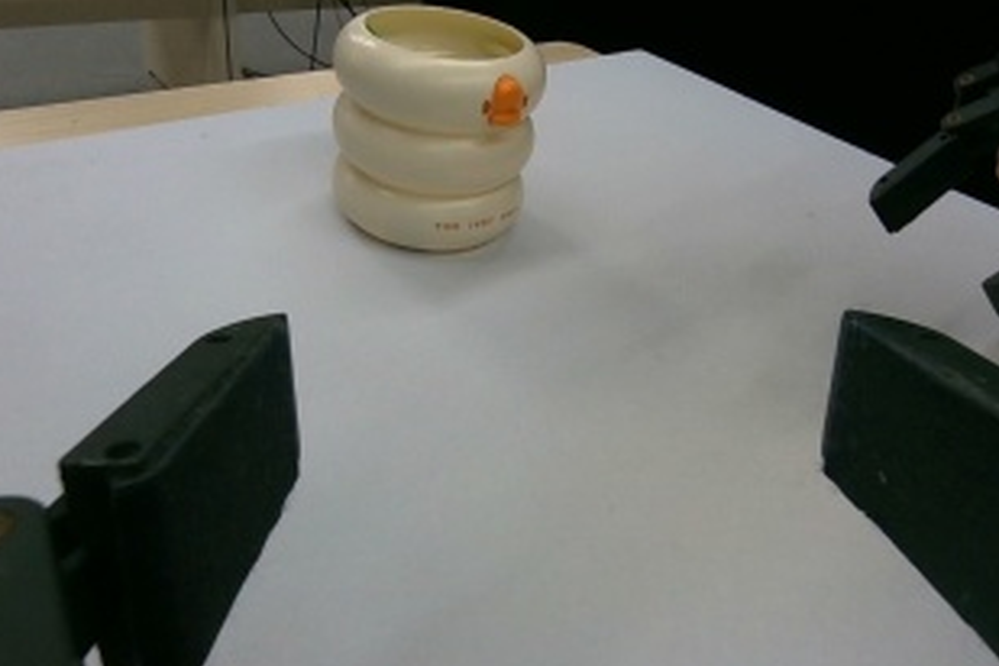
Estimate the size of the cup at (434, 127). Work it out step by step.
True size ≈ 9.5 cm
Edges: (334, 127), (531, 127)
Apparent size = 531 − 334 = 197 px
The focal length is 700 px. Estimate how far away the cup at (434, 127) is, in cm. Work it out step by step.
Distance = focal length × true size / apparent size = 700 × 9.5 / 197 = 33.8 cm
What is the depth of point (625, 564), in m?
0.234
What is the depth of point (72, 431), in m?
0.241
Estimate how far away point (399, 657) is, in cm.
19.8
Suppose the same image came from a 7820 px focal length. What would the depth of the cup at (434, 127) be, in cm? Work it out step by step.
Distance = focal length × true size / apparent size = 7820 × 9.5 / 197 = 377.1 cm
